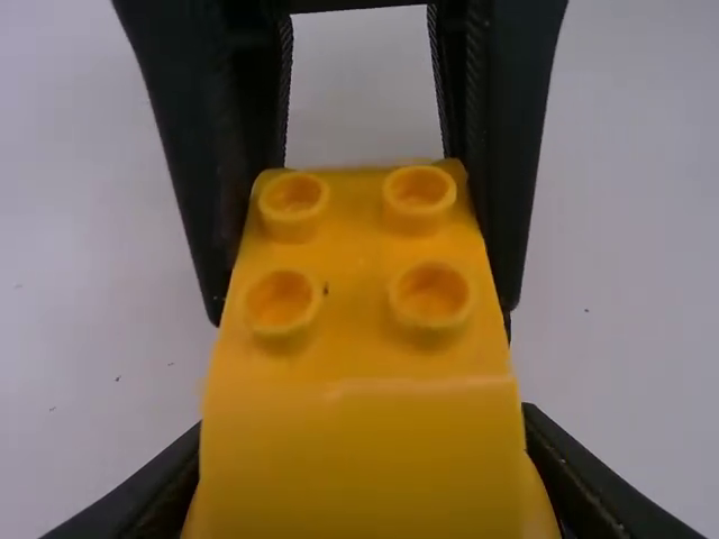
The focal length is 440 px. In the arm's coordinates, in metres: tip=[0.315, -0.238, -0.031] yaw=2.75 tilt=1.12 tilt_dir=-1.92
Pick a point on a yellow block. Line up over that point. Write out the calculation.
Yellow block: at (363, 414)
Going straight down, the gripper lands at: (371, 432)
Gap right in the image ≈ 0.004 m
Gap up in the image ≈ -0.015 m (as if seen from straight overhead; perspective puts the point's pixel above the landing spot)
Image right, in the arm's axes = (cos(yaw), sin(yaw)) = (cos(2.75), sin(2.75)) = (-0.924, 0.382)
Image up, in the arm's axes = (-sin(yaw), cos(yaw)) = (-0.382, -0.924)
Move = gap right * image right + gap up * image up = 0.004 * (-0.924, 0.382) + (-0.015) * (-0.382, -0.924) = (0.002, 0.015) m
New position = tip + move = (0.315, -0.238) + (0.002, 0.015) = (0.317, -0.223) m
Distance to move = sqrt(0.002^2 + 0.015^2) = 0.015 m
Already lined up (within 0.02 m)? 0.015 < 0.02, so yes
